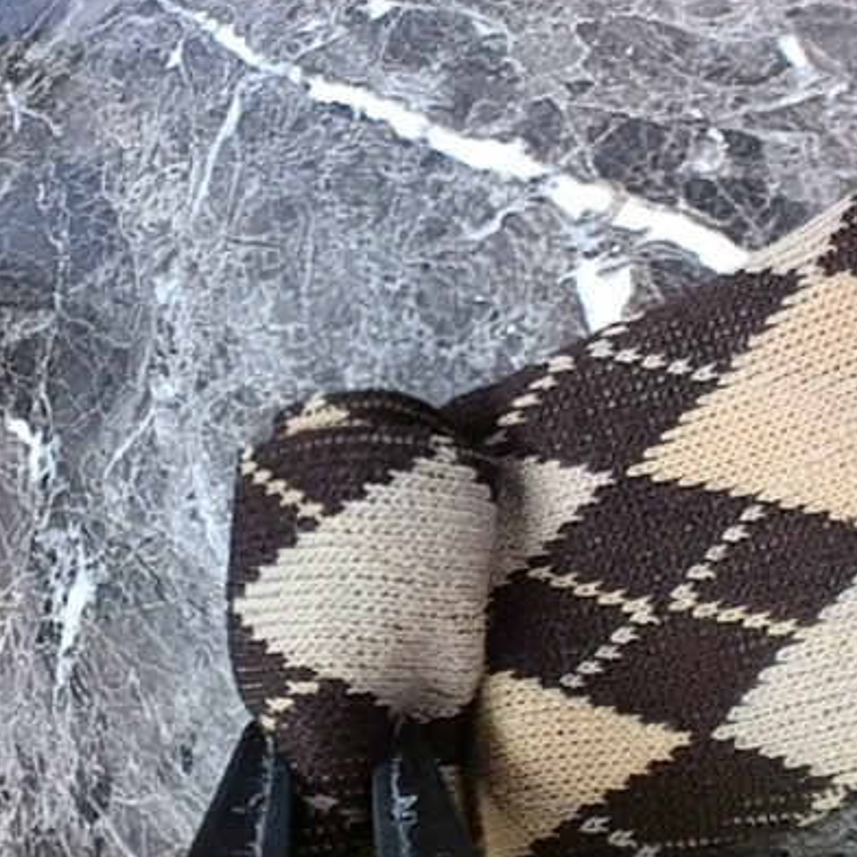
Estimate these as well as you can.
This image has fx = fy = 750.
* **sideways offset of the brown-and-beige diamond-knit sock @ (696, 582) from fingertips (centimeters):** right by 4
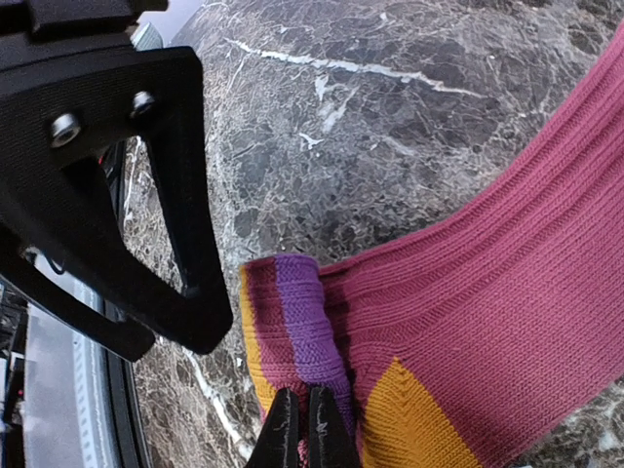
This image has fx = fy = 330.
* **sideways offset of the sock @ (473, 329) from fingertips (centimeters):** right by 4
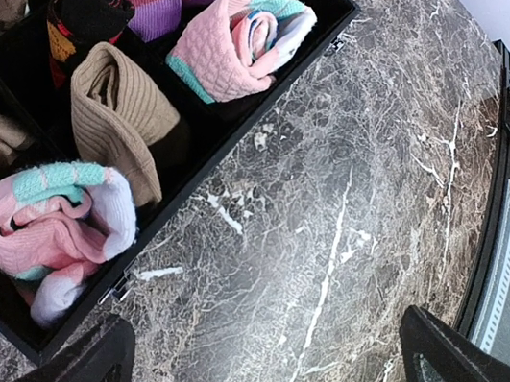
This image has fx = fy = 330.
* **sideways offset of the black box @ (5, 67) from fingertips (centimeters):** left by 18
